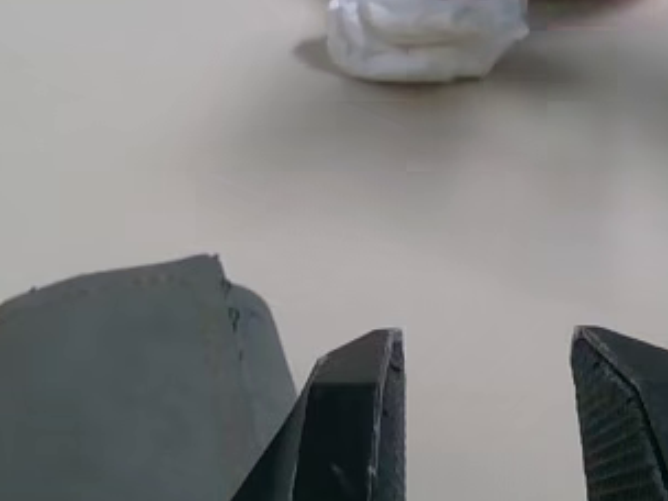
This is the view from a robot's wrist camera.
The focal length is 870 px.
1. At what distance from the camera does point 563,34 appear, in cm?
Looks like 33.7 cm.
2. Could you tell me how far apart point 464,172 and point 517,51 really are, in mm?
Roughly 85 mm.
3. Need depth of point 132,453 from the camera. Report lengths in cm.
That's 14.7 cm.
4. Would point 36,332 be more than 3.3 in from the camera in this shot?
Yes
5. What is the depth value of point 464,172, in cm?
Estimated at 26.4 cm.
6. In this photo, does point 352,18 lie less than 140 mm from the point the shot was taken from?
No
